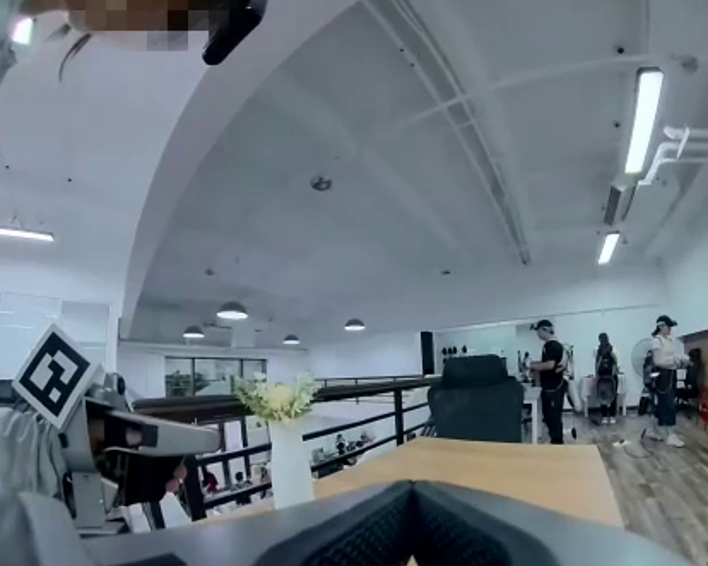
**For this image, is the camera closer to the dark chair @ (x=476, y=402) or not, when compared with the surface at (x=356, y=183)? Return a boolean.**
true

**I need the actual distance from the dark chair @ (x=476, y=402) to the surface at (x=454, y=238), not the on-screen one. A rough figure will do.**
13 ft

**Where along the depth axis is the surface at (x=406, y=161), counting from the camera? A rough figure will do.**
10 ft

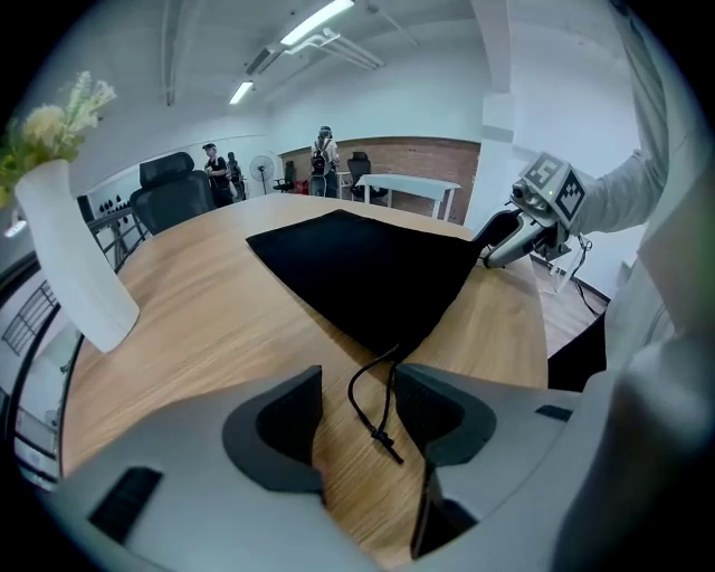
**For this image, is the camera closer to the surface at (x=333, y=131) or not, when compared with the surface at (x=460, y=200)? Return a boolean.**
false

**I need the actual distance from the surface at (x=475, y=172) to the surface at (x=484, y=293), not the on-screen one. A rough figure will do.**
9 ft

**Where along the depth axis is the surface at (x=475, y=172), counting from the camera? A rough figure will do.**
6 ft

